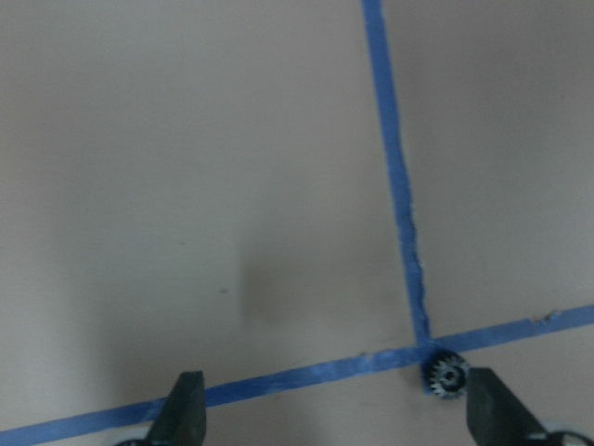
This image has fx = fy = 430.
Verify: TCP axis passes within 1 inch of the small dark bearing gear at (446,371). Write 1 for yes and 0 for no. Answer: 0
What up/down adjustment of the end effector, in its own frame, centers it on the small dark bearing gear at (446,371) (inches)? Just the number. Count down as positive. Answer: 0.8
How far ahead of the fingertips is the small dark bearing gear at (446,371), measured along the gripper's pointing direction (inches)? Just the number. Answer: 2.0
